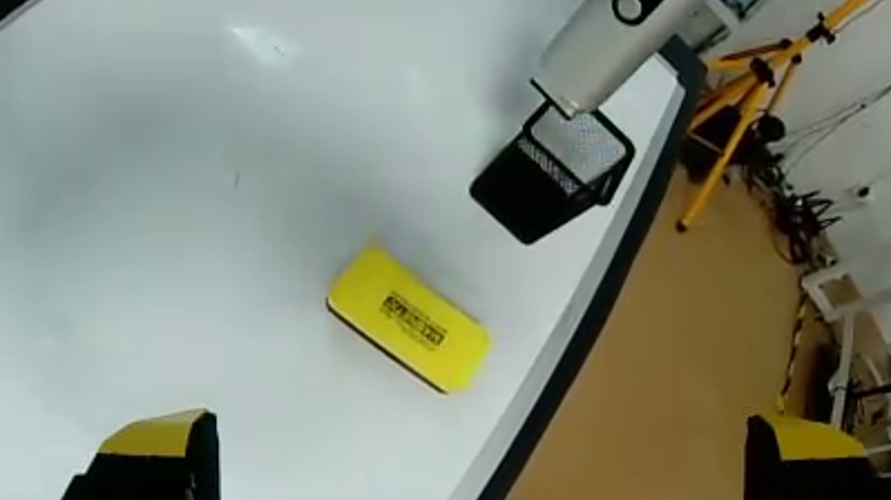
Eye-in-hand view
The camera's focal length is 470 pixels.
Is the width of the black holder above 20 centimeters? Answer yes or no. No.
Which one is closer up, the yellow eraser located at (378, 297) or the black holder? The yellow eraser.
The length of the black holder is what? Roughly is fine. Around 12 centimeters.
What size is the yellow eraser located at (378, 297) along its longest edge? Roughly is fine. Around 11 centimeters.
